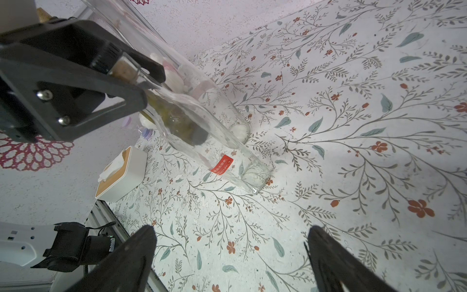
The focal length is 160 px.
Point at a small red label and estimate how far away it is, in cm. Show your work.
Location: (221, 164)
Opposite edges: (216, 173), (229, 157)
Apparent span = sqrt((229 - 216)**2 + (173 - 157)**2) = 21 px
True span ~ 2.9 cm
Distance from the camera = focal length * true span / apparent span = 160 * 2.9 / 21 = 22.1 cm
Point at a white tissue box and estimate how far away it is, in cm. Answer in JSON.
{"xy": [127, 172], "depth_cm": 51.7}
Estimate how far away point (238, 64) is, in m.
0.536
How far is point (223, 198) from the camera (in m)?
0.338
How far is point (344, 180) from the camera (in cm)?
23.4
